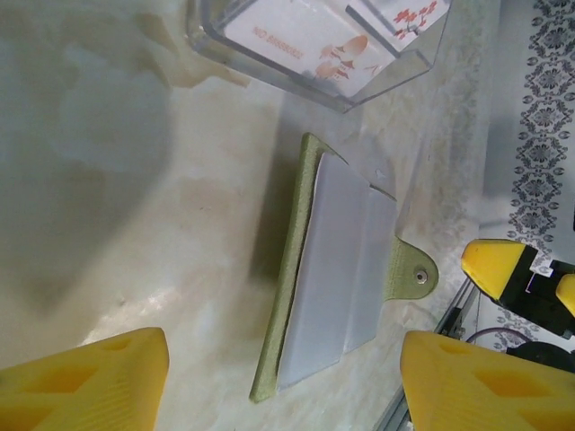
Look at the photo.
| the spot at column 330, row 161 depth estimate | 5.7 in |
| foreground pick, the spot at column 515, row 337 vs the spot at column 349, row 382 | the spot at column 349, row 382 |
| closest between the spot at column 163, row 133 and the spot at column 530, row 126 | the spot at column 163, row 133 |
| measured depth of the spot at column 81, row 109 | 3.5 in |
